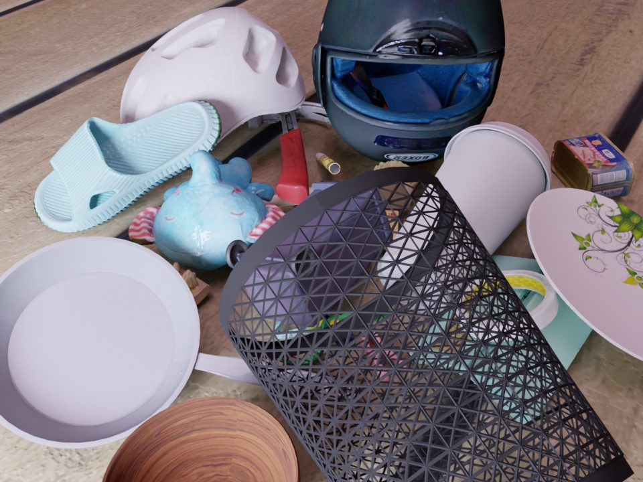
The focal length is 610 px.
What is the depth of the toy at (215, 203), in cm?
71.7
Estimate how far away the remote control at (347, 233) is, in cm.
73.6
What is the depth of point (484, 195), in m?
0.617
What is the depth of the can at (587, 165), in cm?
79.3
